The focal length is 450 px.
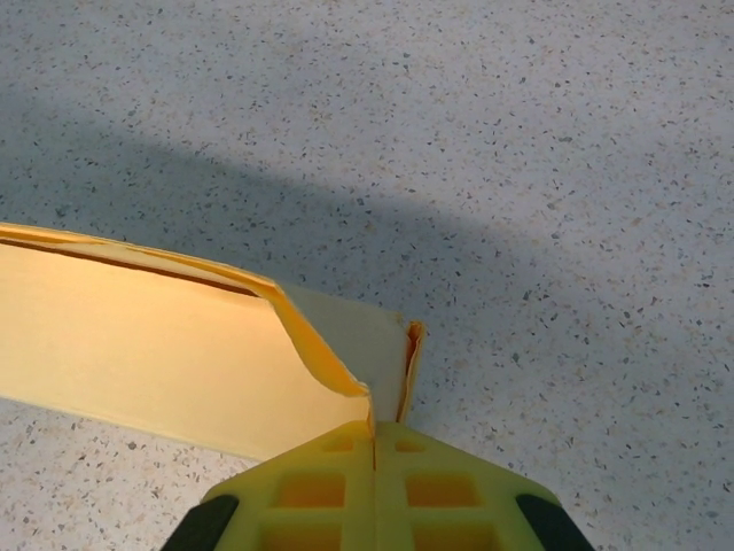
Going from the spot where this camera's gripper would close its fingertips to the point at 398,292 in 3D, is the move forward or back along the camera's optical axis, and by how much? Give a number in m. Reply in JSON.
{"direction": "forward", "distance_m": 0.131}

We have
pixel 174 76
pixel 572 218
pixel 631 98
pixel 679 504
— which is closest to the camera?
pixel 679 504

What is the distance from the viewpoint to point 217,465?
0.656ft

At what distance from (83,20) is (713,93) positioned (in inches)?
15.74

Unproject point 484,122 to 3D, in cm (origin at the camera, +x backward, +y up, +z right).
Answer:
(-25.7, 9.1, 6.6)

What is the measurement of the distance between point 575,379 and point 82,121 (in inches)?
12.26

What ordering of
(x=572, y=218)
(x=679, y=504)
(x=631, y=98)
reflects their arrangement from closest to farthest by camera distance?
(x=679, y=504) → (x=572, y=218) → (x=631, y=98)

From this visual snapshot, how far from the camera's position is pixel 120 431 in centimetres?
20.6

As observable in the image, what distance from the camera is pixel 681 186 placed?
237 mm

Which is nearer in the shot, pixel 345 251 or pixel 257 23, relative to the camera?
pixel 345 251

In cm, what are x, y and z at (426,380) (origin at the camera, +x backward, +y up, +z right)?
(-20.9, -4.7, 2.7)

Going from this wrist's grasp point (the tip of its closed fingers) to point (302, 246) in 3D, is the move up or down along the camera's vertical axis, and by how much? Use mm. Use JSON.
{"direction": "up", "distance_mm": 52}

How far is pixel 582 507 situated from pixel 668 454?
4.5 centimetres

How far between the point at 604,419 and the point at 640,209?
0.366 feet

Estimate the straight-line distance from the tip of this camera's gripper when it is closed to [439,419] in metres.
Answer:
0.12

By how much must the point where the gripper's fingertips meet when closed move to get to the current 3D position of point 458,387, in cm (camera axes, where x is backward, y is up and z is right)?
(-11.4, -1.5, 4.0)

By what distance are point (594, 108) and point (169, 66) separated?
0.856ft

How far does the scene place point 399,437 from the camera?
8.3 centimetres

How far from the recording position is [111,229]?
24.4cm

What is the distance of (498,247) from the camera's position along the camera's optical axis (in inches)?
9.05

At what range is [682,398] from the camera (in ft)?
0.66

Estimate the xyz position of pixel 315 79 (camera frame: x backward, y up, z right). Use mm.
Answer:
(-273, 122, -32)

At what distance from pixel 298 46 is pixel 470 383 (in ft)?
0.75

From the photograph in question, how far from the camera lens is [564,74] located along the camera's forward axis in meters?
0.27

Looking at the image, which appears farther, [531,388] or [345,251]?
[345,251]

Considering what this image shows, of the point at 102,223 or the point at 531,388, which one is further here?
the point at 102,223

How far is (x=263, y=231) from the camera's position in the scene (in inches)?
9.41
